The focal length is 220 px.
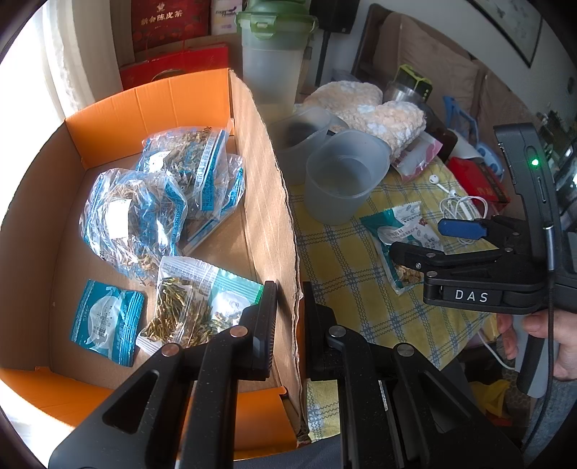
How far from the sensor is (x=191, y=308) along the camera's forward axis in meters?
0.137

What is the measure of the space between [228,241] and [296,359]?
129 mm

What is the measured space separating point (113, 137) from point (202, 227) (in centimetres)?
19.1

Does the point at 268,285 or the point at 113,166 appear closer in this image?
the point at 268,285

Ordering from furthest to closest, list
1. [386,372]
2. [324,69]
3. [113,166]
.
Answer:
[324,69]
[113,166]
[386,372]

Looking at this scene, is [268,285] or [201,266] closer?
[268,285]

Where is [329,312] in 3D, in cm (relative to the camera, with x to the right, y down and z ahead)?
(1.8, 3.4, 9.0)

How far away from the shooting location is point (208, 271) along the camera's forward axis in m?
0.148

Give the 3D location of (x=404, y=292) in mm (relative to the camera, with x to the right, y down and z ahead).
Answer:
(104, 53, 174)

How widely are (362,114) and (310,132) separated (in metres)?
0.101

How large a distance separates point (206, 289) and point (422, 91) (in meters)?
0.718

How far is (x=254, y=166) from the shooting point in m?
0.154

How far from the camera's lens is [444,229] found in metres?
0.197

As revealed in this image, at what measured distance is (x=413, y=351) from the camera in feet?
0.202

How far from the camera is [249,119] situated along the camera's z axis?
0.516ft

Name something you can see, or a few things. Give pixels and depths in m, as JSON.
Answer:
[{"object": "tall green-lidded container", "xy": [272, 54], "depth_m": 0.164}, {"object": "orange cardboard box", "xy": [274, 202], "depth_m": 0.112}]

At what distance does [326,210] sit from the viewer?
18.6 cm

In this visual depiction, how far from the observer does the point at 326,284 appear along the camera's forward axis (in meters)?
0.173
